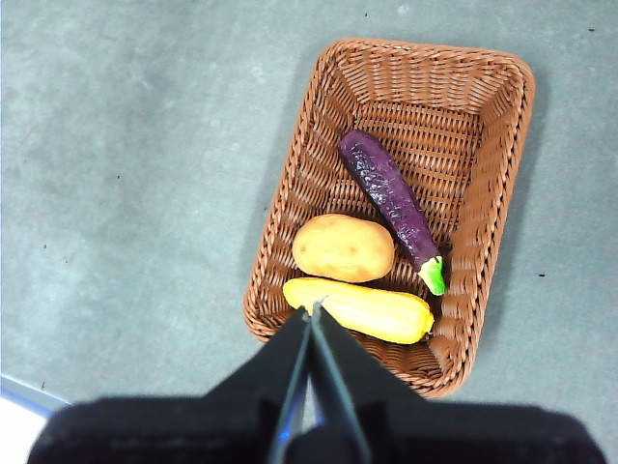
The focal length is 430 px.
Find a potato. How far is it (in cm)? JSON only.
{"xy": [345, 247], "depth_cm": 36.4}
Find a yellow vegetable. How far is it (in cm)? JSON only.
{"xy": [358, 310], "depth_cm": 36.9}
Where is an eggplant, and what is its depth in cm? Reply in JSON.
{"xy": [390, 194], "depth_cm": 38.7}
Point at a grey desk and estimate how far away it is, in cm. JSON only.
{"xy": [126, 175], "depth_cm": 52.0}
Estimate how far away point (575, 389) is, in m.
0.37
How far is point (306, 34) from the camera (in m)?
0.50
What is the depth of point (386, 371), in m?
0.09
